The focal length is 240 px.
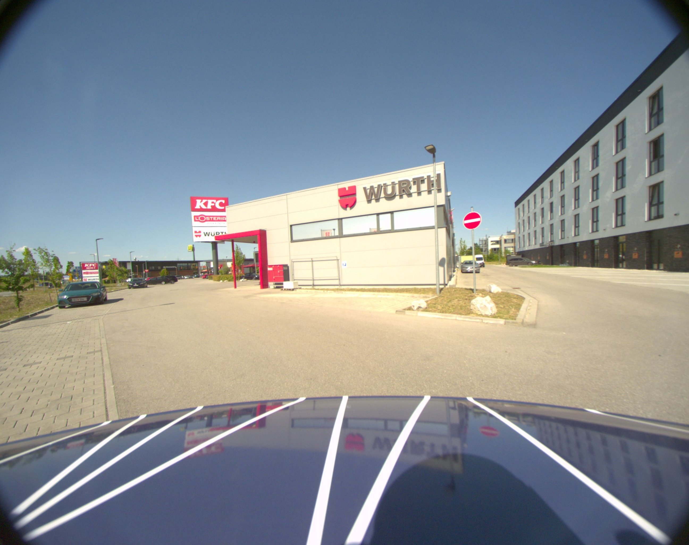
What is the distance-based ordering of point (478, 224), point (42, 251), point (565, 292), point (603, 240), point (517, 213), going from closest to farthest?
point (478, 224), point (565, 292), point (603, 240), point (42, 251), point (517, 213)

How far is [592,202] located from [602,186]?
207cm

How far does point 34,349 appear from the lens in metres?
6.11

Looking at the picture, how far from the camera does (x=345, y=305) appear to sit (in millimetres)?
9545

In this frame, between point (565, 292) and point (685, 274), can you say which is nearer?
point (565, 292)

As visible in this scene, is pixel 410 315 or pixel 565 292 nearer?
pixel 410 315

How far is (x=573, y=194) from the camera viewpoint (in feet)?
94.6

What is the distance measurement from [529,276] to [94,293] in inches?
1119

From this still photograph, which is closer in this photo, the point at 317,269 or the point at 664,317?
the point at 664,317

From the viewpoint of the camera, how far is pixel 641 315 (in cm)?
579

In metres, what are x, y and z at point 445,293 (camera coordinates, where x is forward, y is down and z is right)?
(10.41, 0.78, 4.28)

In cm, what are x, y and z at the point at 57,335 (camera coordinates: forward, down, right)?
(745, 186, -889)

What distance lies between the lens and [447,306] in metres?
7.38

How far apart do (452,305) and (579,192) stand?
31.9m

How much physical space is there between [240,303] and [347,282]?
6.42 meters

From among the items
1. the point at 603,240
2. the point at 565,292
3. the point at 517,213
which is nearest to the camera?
the point at 565,292

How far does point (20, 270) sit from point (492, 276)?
127 feet

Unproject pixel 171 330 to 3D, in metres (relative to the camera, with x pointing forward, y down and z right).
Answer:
(7.31, 1.66, -5.27)

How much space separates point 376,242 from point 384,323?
876 cm

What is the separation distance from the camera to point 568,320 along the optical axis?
18.5ft

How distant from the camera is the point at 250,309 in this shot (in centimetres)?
1009

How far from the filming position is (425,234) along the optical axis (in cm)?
1326

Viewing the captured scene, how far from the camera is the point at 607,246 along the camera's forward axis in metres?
22.3
